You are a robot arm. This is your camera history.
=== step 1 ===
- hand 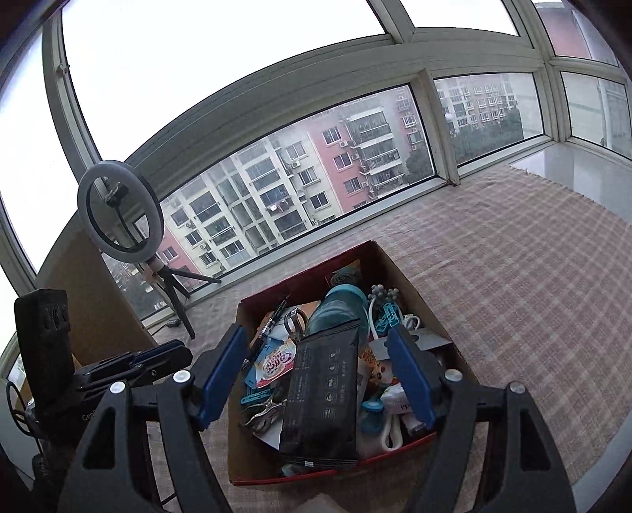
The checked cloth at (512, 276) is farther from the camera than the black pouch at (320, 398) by 4.2 inches.
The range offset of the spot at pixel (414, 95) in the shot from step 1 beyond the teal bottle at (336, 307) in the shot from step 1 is 8.7 inches.
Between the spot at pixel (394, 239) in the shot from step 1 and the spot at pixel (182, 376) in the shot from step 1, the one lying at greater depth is the spot at pixel (394, 239) in the shot from step 1.
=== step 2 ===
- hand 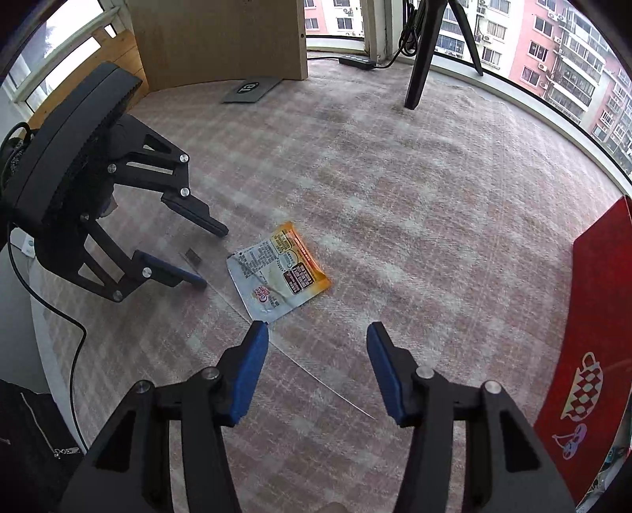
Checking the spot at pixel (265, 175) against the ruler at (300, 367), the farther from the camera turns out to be the spot at pixel (265, 175).
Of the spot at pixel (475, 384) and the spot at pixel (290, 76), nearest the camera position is the spot at pixel (475, 384).
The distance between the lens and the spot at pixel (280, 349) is 5.9 inches.
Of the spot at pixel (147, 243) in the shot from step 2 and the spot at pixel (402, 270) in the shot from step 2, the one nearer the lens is the spot at pixel (402, 270) in the shot from step 2.
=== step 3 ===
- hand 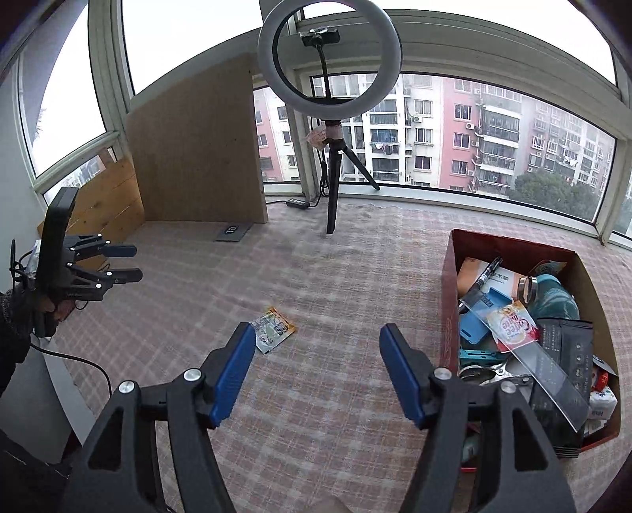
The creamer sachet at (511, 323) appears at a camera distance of 7.2 inches.
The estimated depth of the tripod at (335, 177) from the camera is 17.6 inches.
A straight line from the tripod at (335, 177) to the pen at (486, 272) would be 12.5 inches long.
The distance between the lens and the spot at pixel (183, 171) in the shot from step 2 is 6.1 inches.
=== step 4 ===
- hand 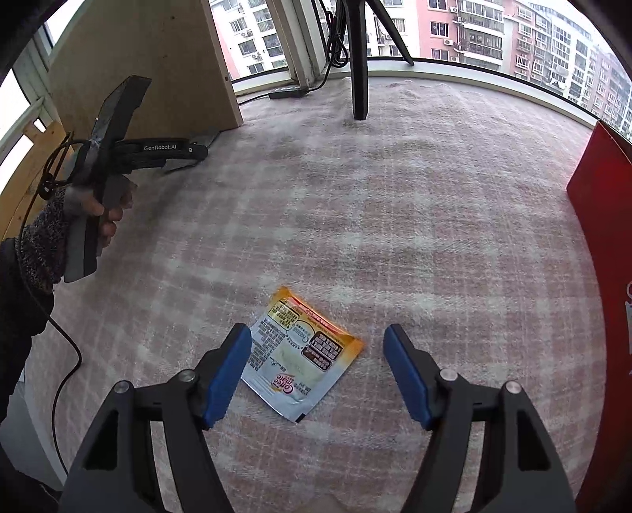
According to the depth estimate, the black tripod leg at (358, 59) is 7.2 inches from the camera.
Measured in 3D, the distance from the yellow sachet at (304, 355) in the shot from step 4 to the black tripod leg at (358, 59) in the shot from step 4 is 10.7 inches.
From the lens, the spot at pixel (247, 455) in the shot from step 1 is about 7.9 inches away.
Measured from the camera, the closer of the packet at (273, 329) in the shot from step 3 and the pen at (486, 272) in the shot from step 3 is the pen.
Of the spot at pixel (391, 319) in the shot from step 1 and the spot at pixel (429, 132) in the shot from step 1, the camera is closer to the spot at pixel (391, 319) in the shot from step 1.
